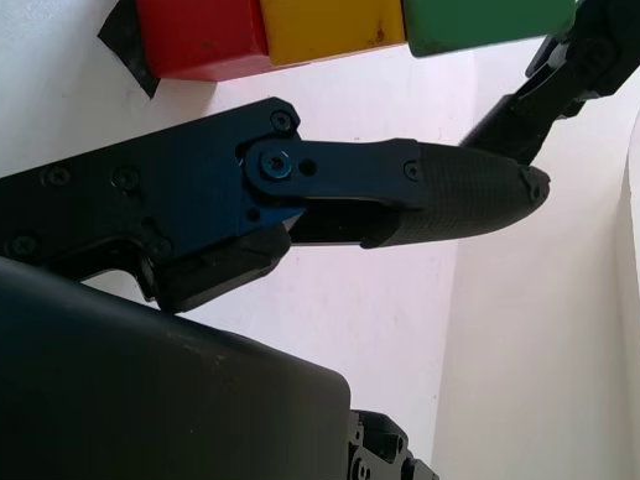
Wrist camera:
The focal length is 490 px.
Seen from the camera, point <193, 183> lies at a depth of 0.086 m.
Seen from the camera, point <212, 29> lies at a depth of 0.165 m.
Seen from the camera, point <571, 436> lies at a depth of 0.727 m.
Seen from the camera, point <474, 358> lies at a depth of 0.847 m.
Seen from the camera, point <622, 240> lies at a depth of 0.837 m.
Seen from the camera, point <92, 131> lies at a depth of 0.159 m.
